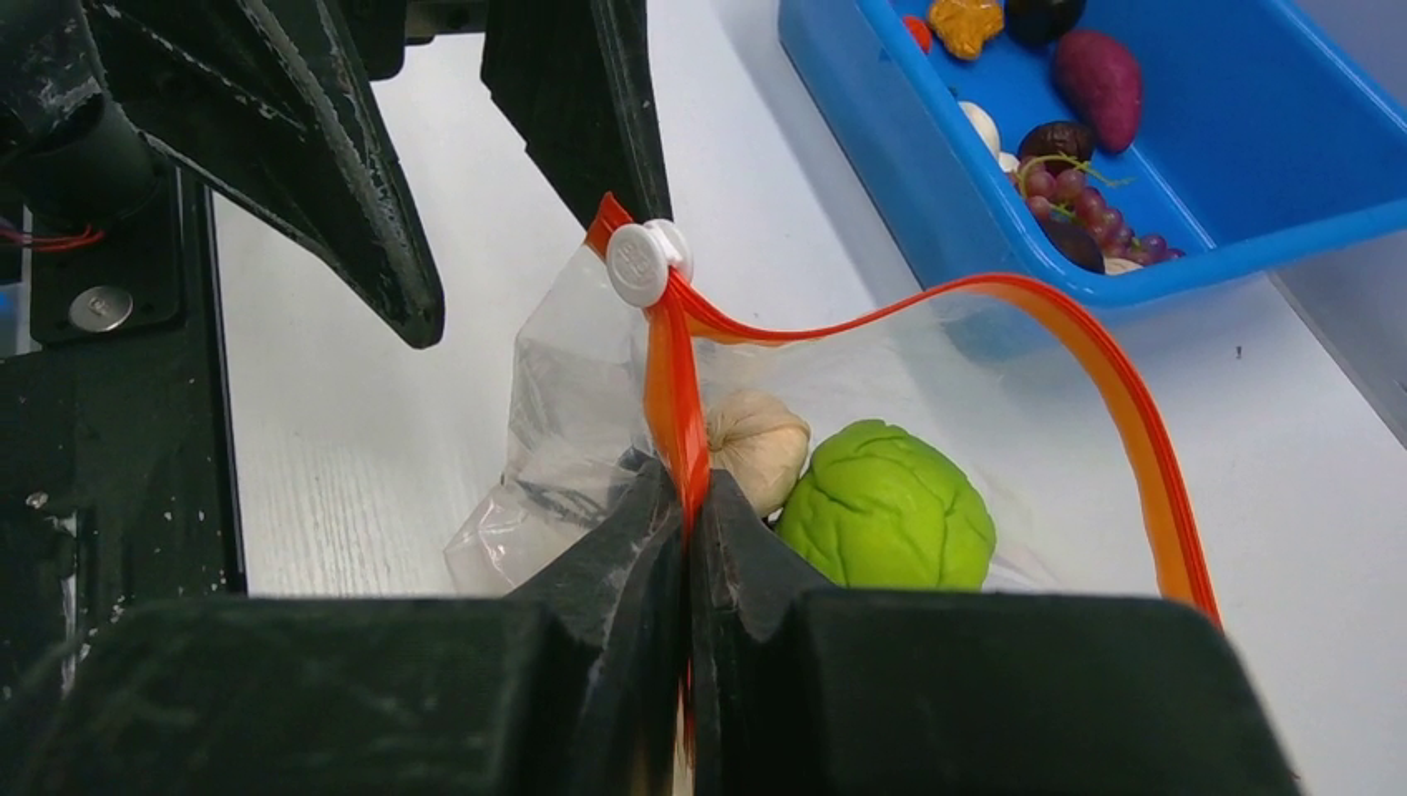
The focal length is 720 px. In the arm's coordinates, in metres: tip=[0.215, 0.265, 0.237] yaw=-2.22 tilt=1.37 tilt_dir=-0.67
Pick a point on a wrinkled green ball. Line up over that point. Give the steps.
Wrinkled green ball: at (886, 521)
Spot straight below the gripper: (686, 482)
Gap right in the picture ≈ 0.065 m
Gap up in the picture ≈ 0.012 m, ignoring height (the point only appears below the landing spot because of the viewpoint)
Picture right, in the arm's axes = (cos(yaw), sin(yaw)) = (cos(-2.22), sin(-2.22)) = (-0.605, -0.797)
Picture up, in the arm's axes = (-sin(yaw), cos(yaw)) = (0.797, -0.605)
Move = gap right × picture right + gap up × picture up = 0.065 × (-0.605, -0.797) + 0.012 × (0.797, -0.605) = (-0.030, -0.059) m
Target = tip + move = (0.215, 0.265) + (-0.030, -0.059) = (0.185, 0.206) m
Length of the move = √((-0.030)² + (-0.059)²) = 0.066 m
Lined up to begin with (within 0.02 m)? 0.066 ≥ 0.02, so no
